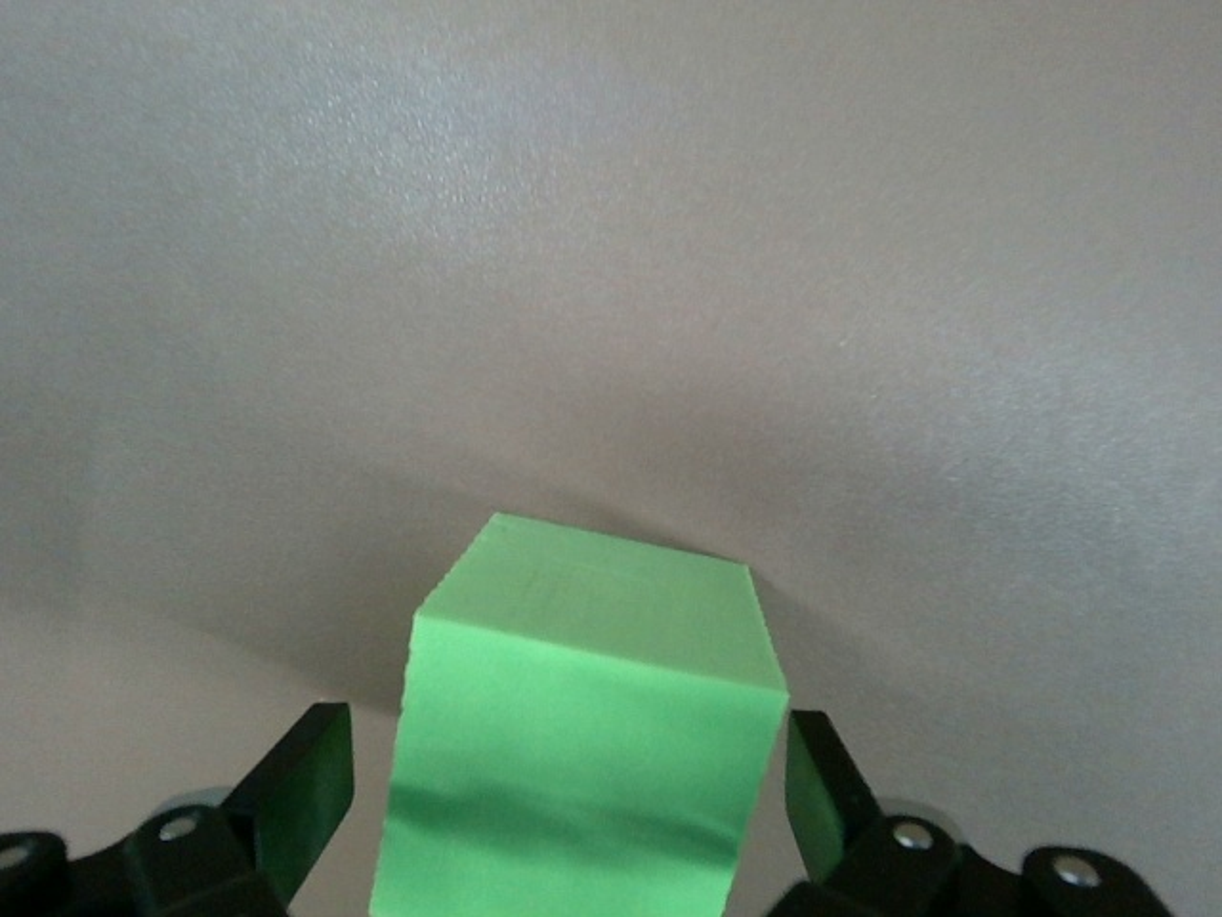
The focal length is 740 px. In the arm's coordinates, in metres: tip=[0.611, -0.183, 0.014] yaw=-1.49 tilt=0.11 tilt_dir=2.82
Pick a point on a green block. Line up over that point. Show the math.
Green block: at (596, 698)
Going straight down, the gripper lands at: (570, 746)
Error right in the picture ≈ 0.010 m
Error up in the picture ≈ 0.033 m
Picture right, in the arm's axes = (cos(yaw), sin(yaw)) = (cos(-1.49), sin(-1.49)) = (0.081, -0.997)
Picture up, in the arm's axes = (-sin(yaw), cos(yaw)) = (0.997, 0.081)
Move = error right × picture right + error up × picture up = 0.010 × (0.081, -0.997) + 0.033 × (0.997, 0.081) = (0.034, -0.007) m
New position = tip + move = (0.611, -0.183) + (0.034, -0.007) = (0.645, -0.190) m
Distance to move = √(0.034² + (-0.007)²) = 0.035 m
Lined up before the move (within 0.02 m)? 0.035 ≥ 0.02, so no
